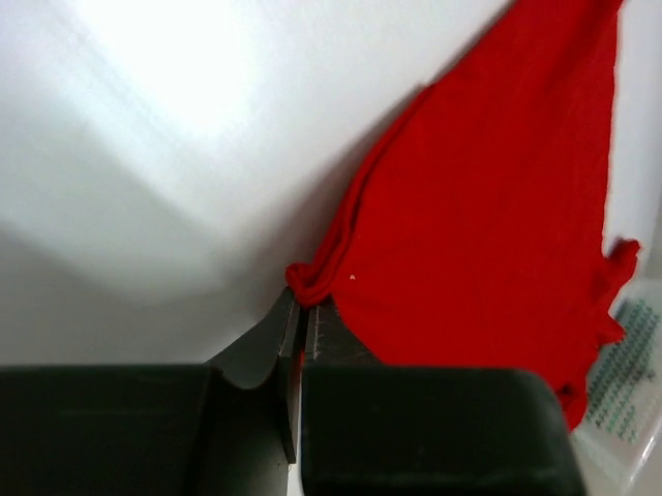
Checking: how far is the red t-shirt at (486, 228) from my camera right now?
9.4 in
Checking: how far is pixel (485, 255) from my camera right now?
9.8 in
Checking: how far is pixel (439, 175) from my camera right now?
7.6 in
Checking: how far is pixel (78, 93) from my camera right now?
3.7 in
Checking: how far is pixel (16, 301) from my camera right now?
4.0 in
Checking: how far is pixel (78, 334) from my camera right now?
4.5 in
